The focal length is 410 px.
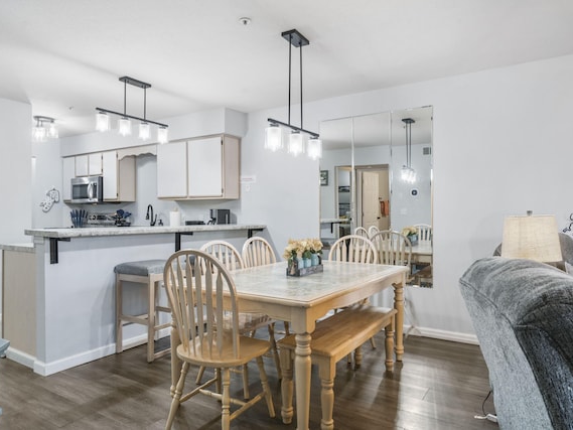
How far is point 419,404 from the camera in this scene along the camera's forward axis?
95.4 inches

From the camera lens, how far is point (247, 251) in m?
3.35

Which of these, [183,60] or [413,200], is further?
[413,200]

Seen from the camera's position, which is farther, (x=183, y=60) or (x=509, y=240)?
(x=183, y=60)

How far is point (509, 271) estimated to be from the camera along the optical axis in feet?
3.98

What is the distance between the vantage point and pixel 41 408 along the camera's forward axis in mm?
2395

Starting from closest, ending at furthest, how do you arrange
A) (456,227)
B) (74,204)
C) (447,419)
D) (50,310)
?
(447,419)
(50,310)
(456,227)
(74,204)

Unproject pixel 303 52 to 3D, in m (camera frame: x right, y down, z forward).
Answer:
(0.13, -1.26, 3.15)

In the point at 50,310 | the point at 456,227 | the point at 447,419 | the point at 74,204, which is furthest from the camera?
the point at 74,204

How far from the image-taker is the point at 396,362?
3.12 metres

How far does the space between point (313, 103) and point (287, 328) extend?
8.41ft

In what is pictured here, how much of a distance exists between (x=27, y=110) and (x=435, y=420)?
16.4ft

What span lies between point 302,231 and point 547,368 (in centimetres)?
373

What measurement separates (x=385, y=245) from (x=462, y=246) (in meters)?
0.70

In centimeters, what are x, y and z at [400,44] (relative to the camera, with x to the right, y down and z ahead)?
(84, -126, 301)

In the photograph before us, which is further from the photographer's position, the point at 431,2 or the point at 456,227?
the point at 456,227

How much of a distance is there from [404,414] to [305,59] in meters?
2.63

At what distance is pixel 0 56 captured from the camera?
3.20 meters

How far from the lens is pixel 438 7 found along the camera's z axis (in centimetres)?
245

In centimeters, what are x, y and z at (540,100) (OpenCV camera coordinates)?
(208, -94, 333)

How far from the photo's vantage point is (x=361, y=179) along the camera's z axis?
430cm

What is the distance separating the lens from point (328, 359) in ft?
6.84

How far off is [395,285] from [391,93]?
77.8 inches
